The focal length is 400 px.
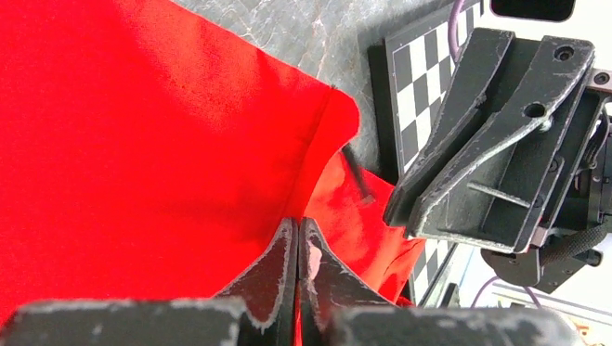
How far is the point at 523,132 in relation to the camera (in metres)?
0.16

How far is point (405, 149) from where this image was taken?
37.6 cm

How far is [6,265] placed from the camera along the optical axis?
143 millimetres

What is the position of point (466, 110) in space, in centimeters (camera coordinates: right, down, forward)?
(7.2, -2.8, 17.9)

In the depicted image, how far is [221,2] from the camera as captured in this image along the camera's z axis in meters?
0.21

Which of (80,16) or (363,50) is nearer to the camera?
(80,16)

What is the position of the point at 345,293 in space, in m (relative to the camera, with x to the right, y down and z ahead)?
(0.008, 0.024, 0.079)

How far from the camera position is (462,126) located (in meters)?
0.17

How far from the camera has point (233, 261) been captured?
8.34 inches

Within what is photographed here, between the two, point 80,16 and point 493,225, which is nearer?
point 80,16

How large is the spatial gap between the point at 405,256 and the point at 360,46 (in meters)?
0.19

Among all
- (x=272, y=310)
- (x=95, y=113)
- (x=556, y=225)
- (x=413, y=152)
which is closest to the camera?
(x=272, y=310)

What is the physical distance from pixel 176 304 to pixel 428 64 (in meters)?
0.40

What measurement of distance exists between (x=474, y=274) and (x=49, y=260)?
2.334 ft

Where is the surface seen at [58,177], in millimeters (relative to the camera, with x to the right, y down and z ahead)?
(-95, 2, 153)

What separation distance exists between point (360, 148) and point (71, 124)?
238 mm

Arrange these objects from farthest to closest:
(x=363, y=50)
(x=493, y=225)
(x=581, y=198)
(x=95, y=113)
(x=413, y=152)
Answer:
(x=413, y=152), (x=363, y=50), (x=581, y=198), (x=493, y=225), (x=95, y=113)

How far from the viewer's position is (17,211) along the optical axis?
0.473ft

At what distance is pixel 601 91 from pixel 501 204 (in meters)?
0.07

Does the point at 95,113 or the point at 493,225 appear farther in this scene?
the point at 493,225

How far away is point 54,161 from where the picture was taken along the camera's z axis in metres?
0.15

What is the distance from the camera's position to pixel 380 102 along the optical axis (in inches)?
13.84

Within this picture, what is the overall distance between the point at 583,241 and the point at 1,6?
1.092 feet
